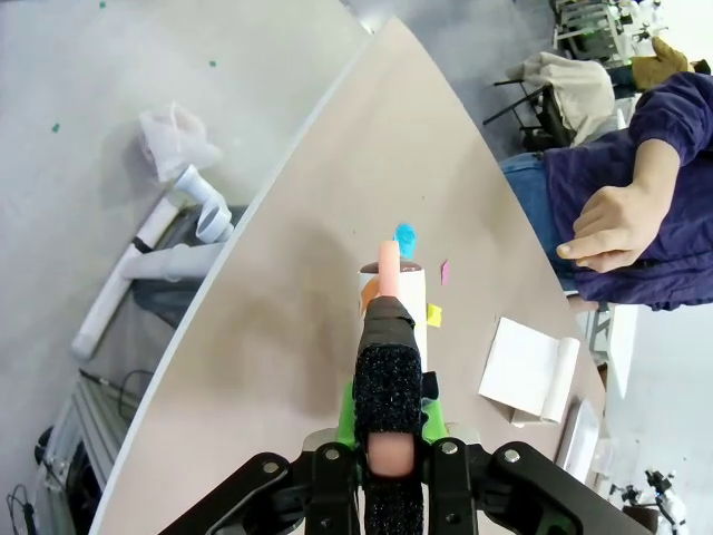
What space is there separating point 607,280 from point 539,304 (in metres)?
0.273

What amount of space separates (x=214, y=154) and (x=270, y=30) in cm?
57.8

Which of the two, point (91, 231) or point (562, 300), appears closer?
point (562, 300)

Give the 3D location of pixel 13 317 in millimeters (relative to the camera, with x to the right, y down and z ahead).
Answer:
(-800, 102, 694)

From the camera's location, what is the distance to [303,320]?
27.6 cm

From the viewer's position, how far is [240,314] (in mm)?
243

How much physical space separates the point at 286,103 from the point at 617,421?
346.4 centimetres

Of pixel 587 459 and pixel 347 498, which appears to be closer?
pixel 347 498

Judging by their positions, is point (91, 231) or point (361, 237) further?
point (91, 231)

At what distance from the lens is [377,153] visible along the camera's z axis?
0.329 metres

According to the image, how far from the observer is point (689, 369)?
8.314ft

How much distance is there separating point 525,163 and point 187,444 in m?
0.818

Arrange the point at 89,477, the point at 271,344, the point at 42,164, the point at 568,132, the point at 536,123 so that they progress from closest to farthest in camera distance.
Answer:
the point at 271,344 < the point at 89,477 < the point at 42,164 < the point at 568,132 < the point at 536,123

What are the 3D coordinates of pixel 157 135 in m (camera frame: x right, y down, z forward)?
(-0.498, -0.345, 0.885)

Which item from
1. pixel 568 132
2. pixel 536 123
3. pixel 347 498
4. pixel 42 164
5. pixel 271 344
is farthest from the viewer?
pixel 536 123

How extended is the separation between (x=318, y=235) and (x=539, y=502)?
0.235 meters

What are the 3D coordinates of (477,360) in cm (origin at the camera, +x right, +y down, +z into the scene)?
(13.7, 9.9, 43.9)

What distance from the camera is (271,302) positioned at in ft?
0.850

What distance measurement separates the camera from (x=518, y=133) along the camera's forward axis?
2.618 m

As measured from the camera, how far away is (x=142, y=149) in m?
0.932

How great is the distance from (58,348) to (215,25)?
1050mm

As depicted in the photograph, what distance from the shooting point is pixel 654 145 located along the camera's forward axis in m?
0.413

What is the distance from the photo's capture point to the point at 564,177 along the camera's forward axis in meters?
0.698
